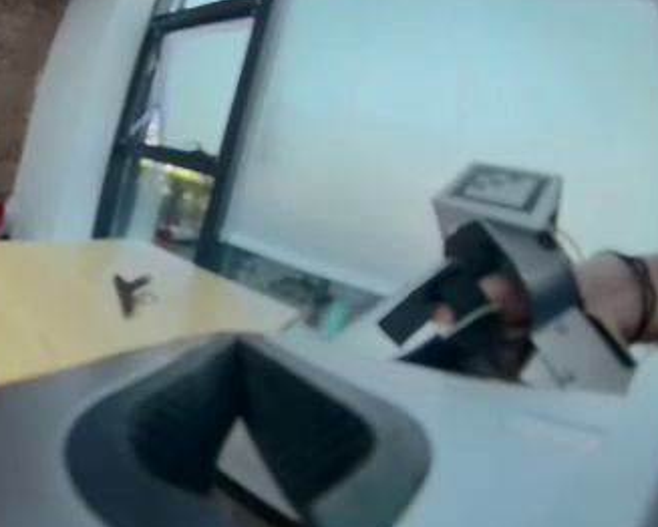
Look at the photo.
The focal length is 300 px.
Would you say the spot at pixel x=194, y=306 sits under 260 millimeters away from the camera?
no
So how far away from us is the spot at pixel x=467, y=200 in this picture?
~178 millimeters
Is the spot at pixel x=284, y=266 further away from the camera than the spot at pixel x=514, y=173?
yes
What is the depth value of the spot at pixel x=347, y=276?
~1177 millimeters
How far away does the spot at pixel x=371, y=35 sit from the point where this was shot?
~1029 millimeters
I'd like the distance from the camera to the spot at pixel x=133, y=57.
~1309 millimeters
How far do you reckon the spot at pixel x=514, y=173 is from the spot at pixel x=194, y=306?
~602 millimeters
